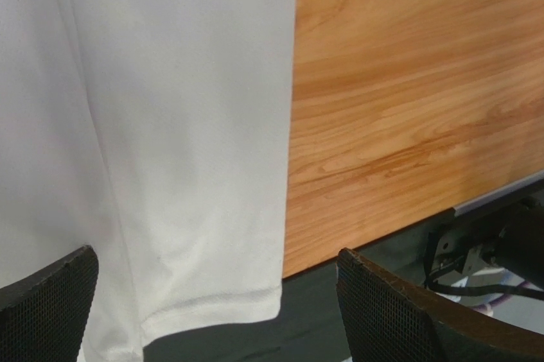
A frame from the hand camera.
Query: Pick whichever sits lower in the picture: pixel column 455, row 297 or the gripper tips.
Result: Pixel column 455, row 297
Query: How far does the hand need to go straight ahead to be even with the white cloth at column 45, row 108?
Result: 53 millimetres
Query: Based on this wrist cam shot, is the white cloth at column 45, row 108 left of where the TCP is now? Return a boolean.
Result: True
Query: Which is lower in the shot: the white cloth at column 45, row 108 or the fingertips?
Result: The fingertips
